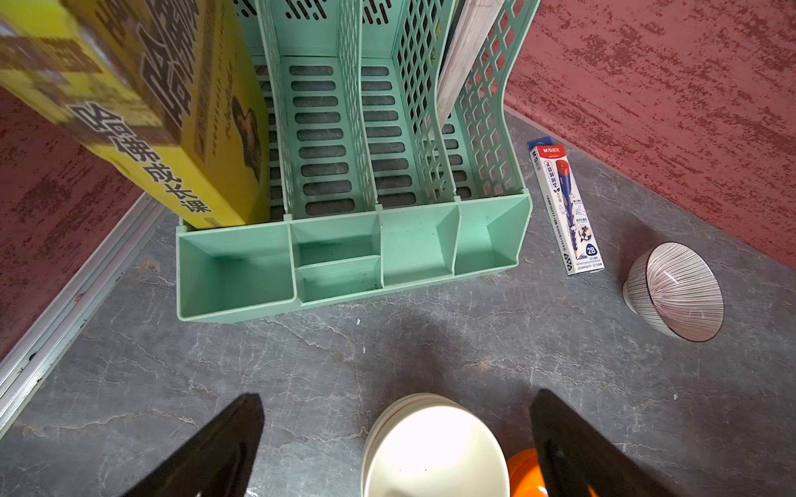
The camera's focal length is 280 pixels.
(1) Estimate how far from the lens the yellow book at (x=129, y=108) is. [cm]
Solution: Roughly 11.4 cm from the viewpoint.
(2) To center the gripper's aim on the yellow book at (x=129, y=108), which vertical direction in the camera picture?
Solution: Shift up, then it points at the yellow book at (x=129, y=108).
(3) need to line the fingers up with the yellow book at (x=129, y=108), which way, left or right?
Solution: Hmm, left.
